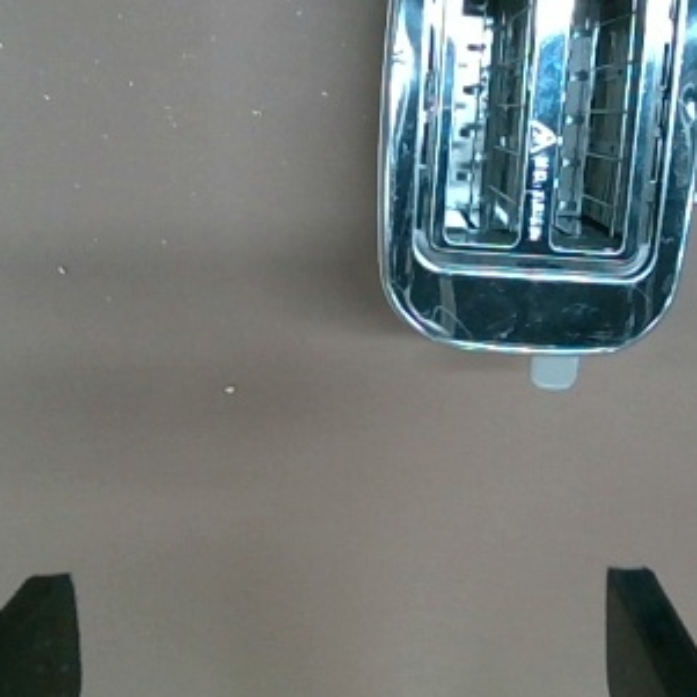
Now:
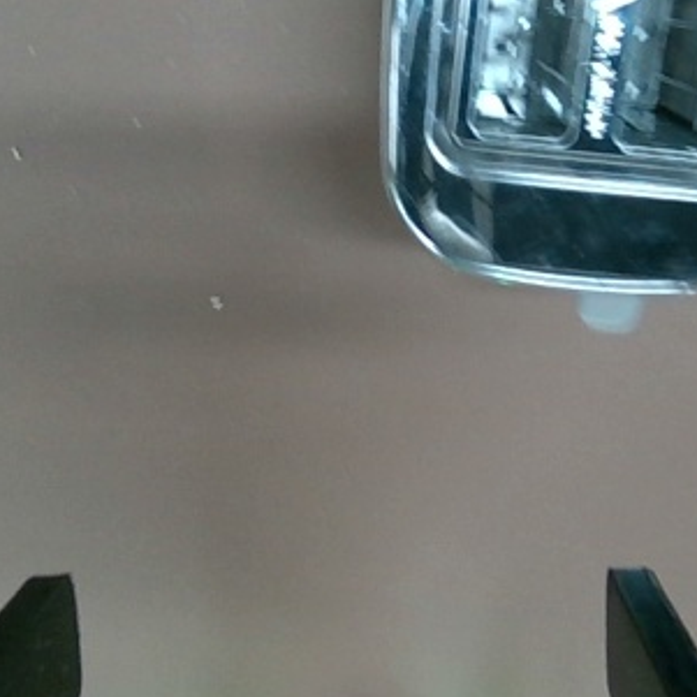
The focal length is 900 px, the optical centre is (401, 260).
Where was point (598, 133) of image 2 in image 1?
[535, 236]
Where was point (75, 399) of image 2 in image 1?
[106, 479]
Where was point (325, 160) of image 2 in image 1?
[320, 268]
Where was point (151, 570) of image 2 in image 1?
[171, 634]
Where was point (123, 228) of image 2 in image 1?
[151, 329]
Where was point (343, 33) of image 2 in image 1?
[333, 166]
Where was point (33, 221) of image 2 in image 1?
[74, 326]
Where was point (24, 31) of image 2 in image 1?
[72, 170]
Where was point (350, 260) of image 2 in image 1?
[342, 349]
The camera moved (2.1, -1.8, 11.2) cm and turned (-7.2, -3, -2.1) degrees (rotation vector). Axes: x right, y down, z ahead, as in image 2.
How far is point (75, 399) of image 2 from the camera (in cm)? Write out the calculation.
In image 1: (106, 479)
Lens distortion: small
With the camera's turn undone = (106, 479) rotated by (7.2, 3, 2.1) degrees = (158, 350)
Shift in x = 158 - 75 = 83 px
Pixels from centre = 158 - 401 = -243 px
Depth = (focal length * move right - pixels from centre * move ahead) / shift = (900 * 2.1 - (-243) * 11.2) / 83 = (1890 - (-2721.6)) / 83 = 4611.6 / 83 = 55.6 cm
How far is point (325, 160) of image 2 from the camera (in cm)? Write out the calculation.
In image 1: (320, 268)
Lens distortion: small
With the camera's turn undone = (320, 268) rotated by (7.2, 3, 2.1) degrees = (369, 152)
Shift in x = 369 - 325 = 44 px
Pixels from centre = 369 - 401 = -32 px
Depth = (focal length * move right - pixels from centre * move ahead) / shift = (900 * 2.1 - (-32) * 11.2) / 44 = (1890 - (-358.4)) / 44 = 2248.4 / 44 = 51.1 cm
